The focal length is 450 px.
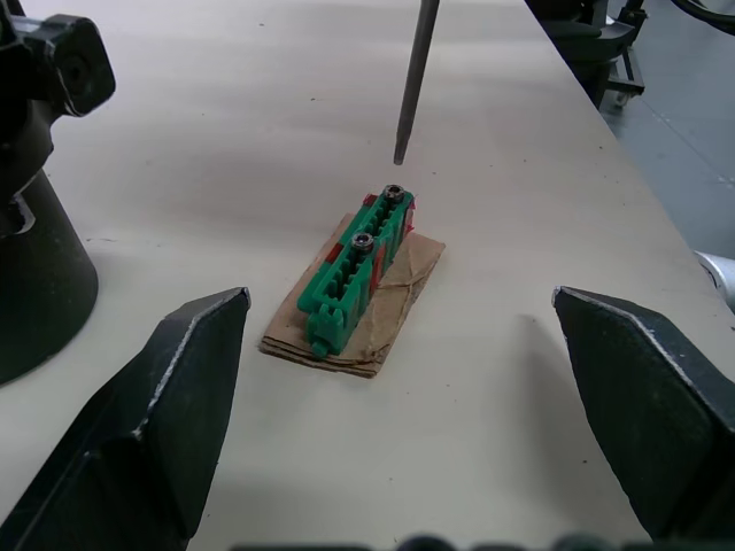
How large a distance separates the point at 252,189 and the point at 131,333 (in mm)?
58

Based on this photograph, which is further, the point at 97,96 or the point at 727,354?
the point at 727,354

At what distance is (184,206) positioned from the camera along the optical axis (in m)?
0.132

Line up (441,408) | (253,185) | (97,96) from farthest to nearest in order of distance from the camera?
(253,185) > (441,408) > (97,96)

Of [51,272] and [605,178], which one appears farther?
[605,178]

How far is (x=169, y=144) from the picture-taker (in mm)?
154

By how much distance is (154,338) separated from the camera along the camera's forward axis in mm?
73

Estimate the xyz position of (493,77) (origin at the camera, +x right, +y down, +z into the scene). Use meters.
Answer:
(0.059, -0.092, 0.212)

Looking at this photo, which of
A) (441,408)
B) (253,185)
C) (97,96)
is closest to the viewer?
(97,96)

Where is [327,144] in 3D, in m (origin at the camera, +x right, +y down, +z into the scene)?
(-0.014, -0.046, 0.161)

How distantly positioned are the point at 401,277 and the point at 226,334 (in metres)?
0.046

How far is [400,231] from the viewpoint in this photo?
0.382 ft

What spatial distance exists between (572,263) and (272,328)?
84 mm

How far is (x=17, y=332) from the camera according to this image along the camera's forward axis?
0.289 ft

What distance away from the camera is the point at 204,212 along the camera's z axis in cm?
13.1

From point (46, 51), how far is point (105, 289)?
0.061 m

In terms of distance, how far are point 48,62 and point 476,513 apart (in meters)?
0.099

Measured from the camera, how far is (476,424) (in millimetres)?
91

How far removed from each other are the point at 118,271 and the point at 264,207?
43mm

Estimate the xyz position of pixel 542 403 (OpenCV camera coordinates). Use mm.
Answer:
(37, 28, 95)

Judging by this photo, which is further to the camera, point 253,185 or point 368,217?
point 253,185

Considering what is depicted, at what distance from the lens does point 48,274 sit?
0.298 feet

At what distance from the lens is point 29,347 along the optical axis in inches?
3.59
